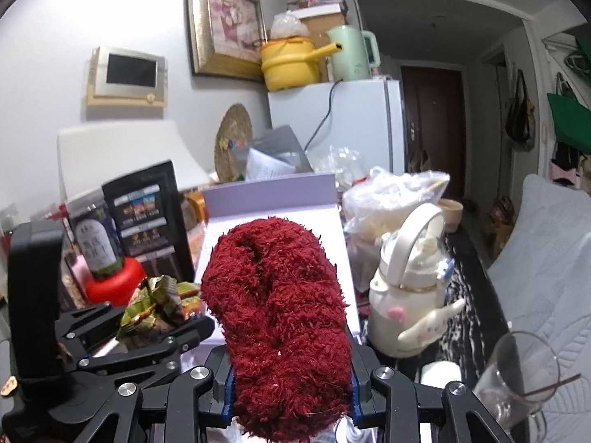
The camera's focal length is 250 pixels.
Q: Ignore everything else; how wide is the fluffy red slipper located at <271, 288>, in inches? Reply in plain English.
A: To grasp the fluffy red slipper located at <271, 288>, the gripper must open about 1.8 in.
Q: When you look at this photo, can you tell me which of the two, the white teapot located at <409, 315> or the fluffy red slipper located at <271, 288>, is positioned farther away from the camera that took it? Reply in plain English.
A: Looking at the white teapot located at <409, 315> and the fluffy red slipper located at <271, 288>, the one further back is the white teapot.
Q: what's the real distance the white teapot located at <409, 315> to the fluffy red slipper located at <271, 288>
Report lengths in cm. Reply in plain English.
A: The straight-line distance between the white teapot located at <409, 315> and the fluffy red slipper located at <271, 288> is 20.4 cm.
